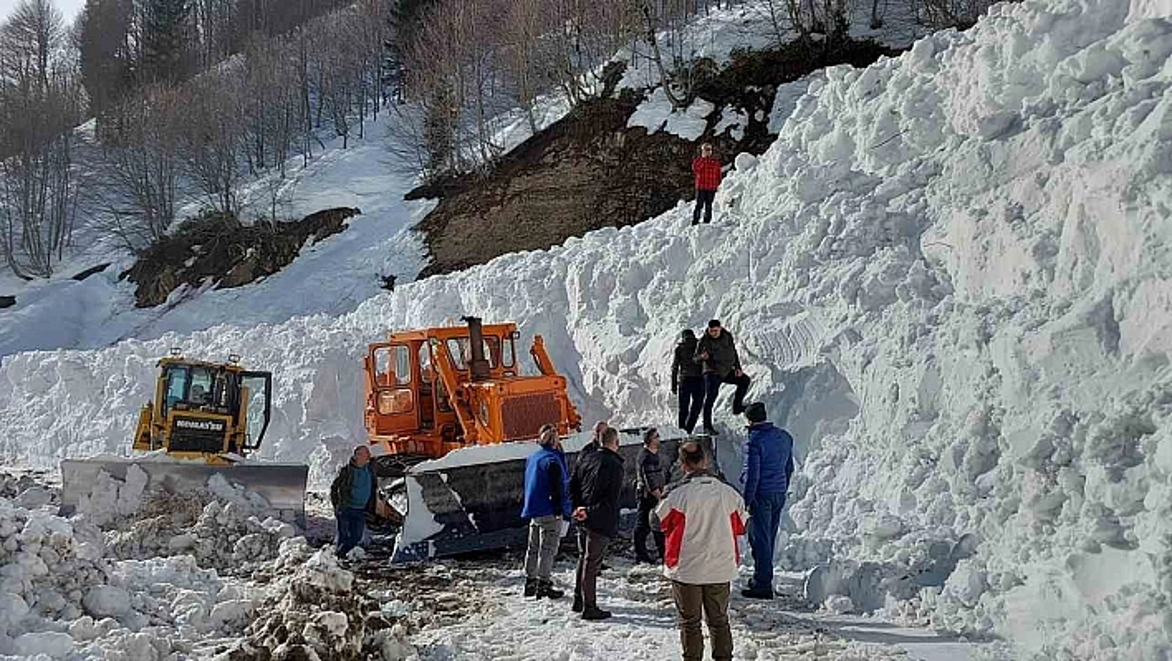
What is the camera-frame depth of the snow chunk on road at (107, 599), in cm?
671.9
